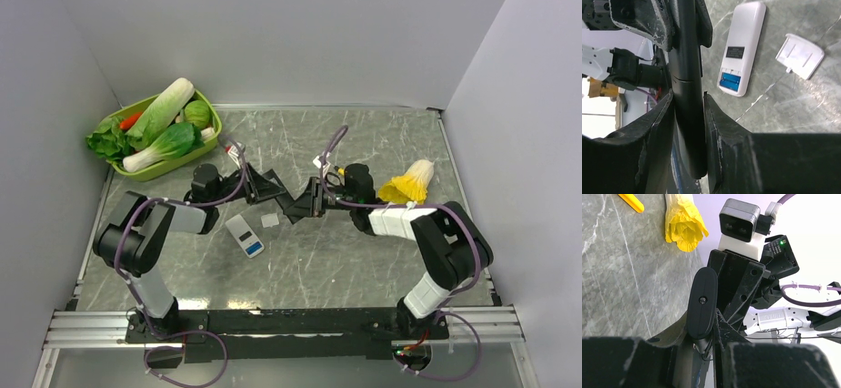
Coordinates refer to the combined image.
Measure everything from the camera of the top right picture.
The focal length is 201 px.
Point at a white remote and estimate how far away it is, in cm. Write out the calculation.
Position in the image: (747, 29)
Edges: (730, 94), (752, 2)
Apparent size = √((752 − 730)² + (94 − 2)²) = 95 px
Actual size ≈ 13.2 cm
Depth = focal length × actual size ÷ apparent size = 201 × 13.2 ÷ 95 = 27.9 cm
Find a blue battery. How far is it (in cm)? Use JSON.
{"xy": [733, 82], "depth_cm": 28.6}
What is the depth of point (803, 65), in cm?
21.3
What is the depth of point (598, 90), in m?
0.974
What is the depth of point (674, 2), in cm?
10.2
